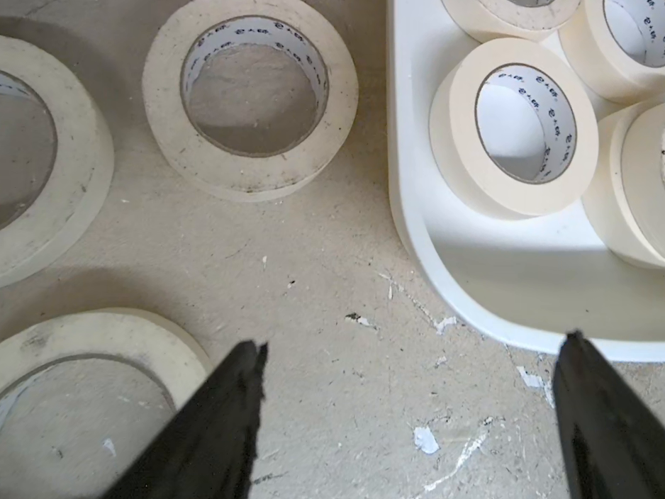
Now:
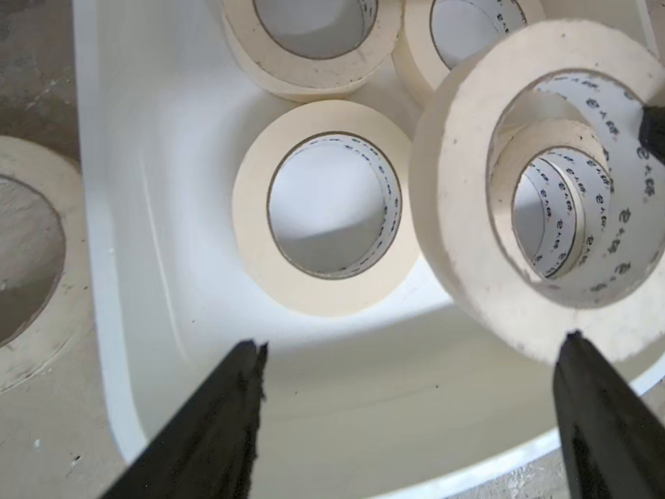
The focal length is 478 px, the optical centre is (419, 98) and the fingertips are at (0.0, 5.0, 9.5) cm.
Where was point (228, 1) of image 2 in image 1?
out of view
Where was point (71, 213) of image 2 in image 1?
[336, 67]
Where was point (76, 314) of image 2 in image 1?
[331, 146]
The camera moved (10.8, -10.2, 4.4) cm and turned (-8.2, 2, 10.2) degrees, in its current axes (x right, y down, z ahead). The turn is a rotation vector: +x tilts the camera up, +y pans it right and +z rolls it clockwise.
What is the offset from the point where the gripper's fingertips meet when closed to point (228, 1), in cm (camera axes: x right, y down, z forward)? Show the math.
Same point in image 1: out of view, so can't triangulate
Estimated depth ≈ 28.8 cm
Right of the camera ≈ -11.5 cm
Down from the camera ≈ -5.5 cm
Offset = (right, down, depth) - fingertips = (-11.5, -5.5, 28.8) - (0.0, 5.0, 9.5) = (-11.5, -10.5, 19.3) cm
Between the fingers? no
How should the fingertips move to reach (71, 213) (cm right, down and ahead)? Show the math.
Same point in image 1: (336, 67)
Lens distortion: small
With the camera's turn undone = (336, 67) rotated by (8.2, -2, -10.2) degrees = (307, 14)
Disparity in x = 307 - 71 = 236 px
Pixels from centre = 307 - 419 = -112 px
Depth = (focal length × move right - pixels from centre × move ahead) / disparity = (478 × 10.8 - (-112) × 4.4) / 236 = (5162.4 - (-492.8)) / 236 = 5655.2 / 236 = 24.0 cm
Right of the camera ≈ -17.5 cm
Down from the camera ≈ 5.4 cm
Offset = (right, down, depth) - fingertips = (-17.5, 5.4, 24.0) - (0.0, 5.0, 9.5) = (-17.5, 0.4, 14.5) cm
Between the fingers? no
